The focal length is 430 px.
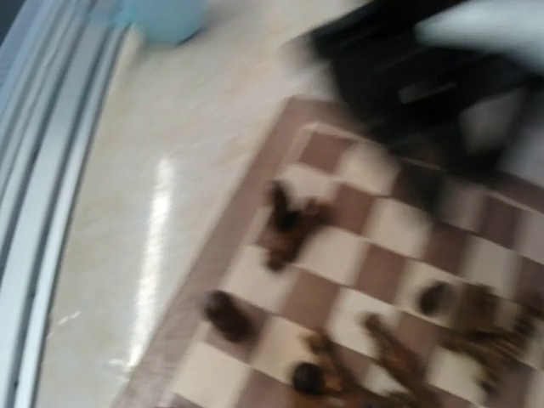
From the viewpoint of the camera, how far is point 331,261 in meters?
0.241

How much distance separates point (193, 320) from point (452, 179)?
0.150 m

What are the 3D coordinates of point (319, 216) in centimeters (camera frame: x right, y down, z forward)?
(3.0, 0.7, 25.2)

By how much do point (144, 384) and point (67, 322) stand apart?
76 mm

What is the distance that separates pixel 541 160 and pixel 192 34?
0.302 metres

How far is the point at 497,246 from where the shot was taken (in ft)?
0.783

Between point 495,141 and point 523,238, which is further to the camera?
point 523,238

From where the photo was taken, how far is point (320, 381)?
199 millimetres

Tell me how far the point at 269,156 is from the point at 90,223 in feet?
0.430

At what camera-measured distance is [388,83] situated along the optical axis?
0.501ft

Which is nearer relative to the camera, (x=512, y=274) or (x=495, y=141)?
(x=495, y=141)

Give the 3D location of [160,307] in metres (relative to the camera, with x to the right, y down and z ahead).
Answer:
(-0.066, 0.063, 0.259)

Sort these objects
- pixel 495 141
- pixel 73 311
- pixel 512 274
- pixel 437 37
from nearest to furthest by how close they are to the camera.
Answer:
1. pixel 437 37
2. pixel 495 141
3. pixel 512 274
4. pixel 73 311

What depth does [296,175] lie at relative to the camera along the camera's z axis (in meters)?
0.267

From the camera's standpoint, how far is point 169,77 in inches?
13.44

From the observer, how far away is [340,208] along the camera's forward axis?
255mm

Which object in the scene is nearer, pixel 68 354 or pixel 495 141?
pixel 495 141

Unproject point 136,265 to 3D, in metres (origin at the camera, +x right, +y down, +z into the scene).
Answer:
(-0.085, 0.040, 0.271)

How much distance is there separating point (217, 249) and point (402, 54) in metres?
0.152

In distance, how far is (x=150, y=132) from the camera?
1.042 ft

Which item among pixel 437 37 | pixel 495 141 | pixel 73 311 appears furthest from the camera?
pixel 73 311

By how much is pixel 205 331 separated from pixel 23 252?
0.150 m

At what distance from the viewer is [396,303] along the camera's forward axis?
0.228m
